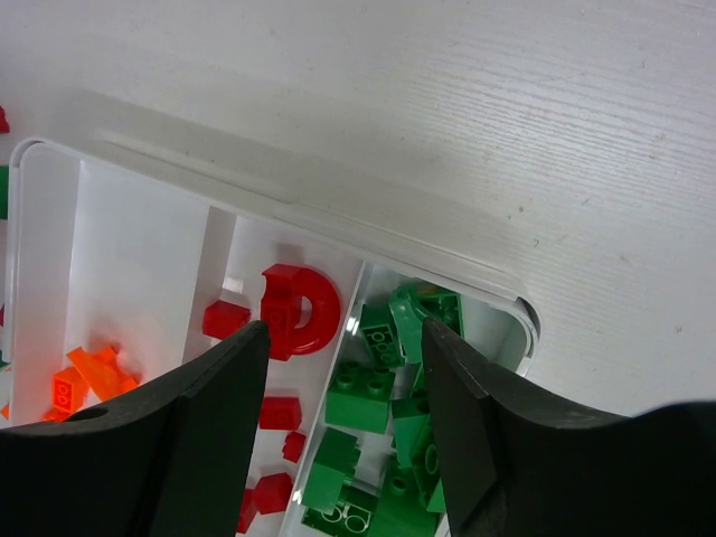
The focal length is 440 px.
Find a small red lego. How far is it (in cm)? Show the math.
Pixel: (272, 492)
Opposite edges: (253, 498), (291, 490)
Apparent span = √((291 - 253)² + (498 - 490)²) = 39 px
Actual span ≈ 2.4 cm
Depth = focal length · actual span / apparent span = 440 · 2.4 / 39 = 27.1 cm
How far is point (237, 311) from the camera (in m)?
0.250
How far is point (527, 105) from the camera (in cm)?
20.9
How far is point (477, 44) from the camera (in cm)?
20.6
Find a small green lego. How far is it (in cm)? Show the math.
Pixel: (376, 319)
Opposite edges: (372, 306), (387, 366)
Apparent span = √((387 - 372)² + (366 - 306)²) = 62 px
Actual span ≈ 3.4 cm
Depth = focal length · actual span / apparent span = 440 · 3.4 / 62 = 24.1 cm
